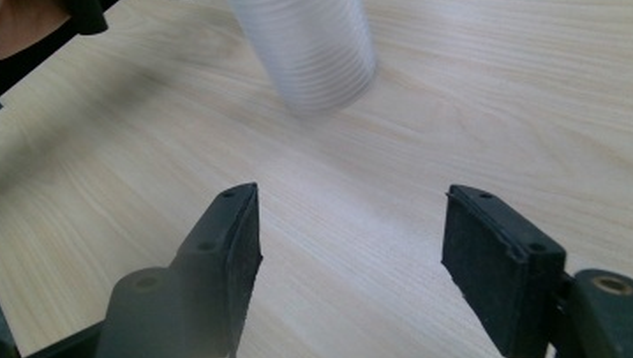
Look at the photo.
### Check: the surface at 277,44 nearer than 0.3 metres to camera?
Yes

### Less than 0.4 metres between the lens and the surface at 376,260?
Yes

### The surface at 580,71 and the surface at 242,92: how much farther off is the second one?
0.091 metres

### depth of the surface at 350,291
0.173 metres

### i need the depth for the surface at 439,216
0.179 metres

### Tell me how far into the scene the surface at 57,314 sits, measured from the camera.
0.225 metres

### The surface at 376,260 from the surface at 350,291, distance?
0.019 metres

